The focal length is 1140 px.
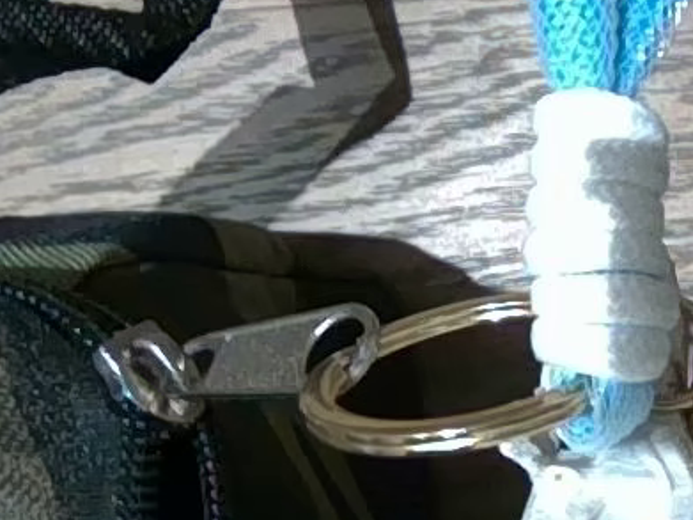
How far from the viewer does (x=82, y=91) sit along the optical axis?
32.1 cm

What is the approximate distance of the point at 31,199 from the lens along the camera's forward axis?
32.6 cm

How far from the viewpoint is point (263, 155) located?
309 millimetres

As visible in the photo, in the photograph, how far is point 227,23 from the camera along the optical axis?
1.022 feet

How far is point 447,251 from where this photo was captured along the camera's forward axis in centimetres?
29.2

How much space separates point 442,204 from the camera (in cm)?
29.4

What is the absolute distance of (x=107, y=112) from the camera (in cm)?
32.0

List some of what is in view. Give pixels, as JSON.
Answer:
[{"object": "key ring", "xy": [424, 384]}]

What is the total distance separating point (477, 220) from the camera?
0.955ft
